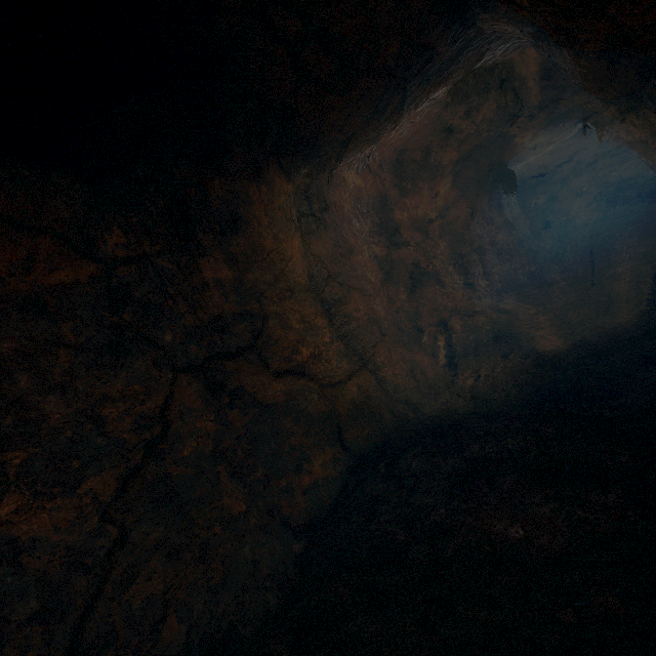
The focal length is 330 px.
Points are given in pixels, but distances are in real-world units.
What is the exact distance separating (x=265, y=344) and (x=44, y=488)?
2810mm

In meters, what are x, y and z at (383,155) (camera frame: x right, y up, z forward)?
(1.20, 3.70, 7.02)

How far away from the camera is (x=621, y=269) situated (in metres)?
8.61

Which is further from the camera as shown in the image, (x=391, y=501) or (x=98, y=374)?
(x=391, y=501)

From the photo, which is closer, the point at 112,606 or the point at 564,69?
the point at 112,606

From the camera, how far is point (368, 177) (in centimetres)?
707

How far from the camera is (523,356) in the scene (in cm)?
564

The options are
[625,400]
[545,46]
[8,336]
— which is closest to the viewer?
[8,336]

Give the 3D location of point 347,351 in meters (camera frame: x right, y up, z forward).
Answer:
(0.37, -0.43, 6.07)

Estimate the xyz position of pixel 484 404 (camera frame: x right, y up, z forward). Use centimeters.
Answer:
(244, -119, 512)

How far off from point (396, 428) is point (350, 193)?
15.4 ft

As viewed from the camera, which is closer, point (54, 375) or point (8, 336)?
point (8, 336)

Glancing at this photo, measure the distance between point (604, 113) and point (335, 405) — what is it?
8.29 metres

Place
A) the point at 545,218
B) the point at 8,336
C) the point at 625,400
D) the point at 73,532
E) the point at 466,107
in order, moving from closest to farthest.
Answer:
the point at 8,336
the point at 73,532
the point at 625,400
the point at 466,107
the point at 545,218

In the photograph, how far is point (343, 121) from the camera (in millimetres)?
4395

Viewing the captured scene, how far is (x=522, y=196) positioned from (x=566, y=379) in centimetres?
1805

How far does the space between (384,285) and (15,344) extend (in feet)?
19.7

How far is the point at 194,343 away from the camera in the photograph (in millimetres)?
4367

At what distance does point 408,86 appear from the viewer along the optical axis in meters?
4.42

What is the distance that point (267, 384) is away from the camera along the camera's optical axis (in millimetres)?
4770

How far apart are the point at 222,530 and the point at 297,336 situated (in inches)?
109

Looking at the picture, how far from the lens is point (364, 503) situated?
4047mm

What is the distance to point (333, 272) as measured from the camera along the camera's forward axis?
660cm
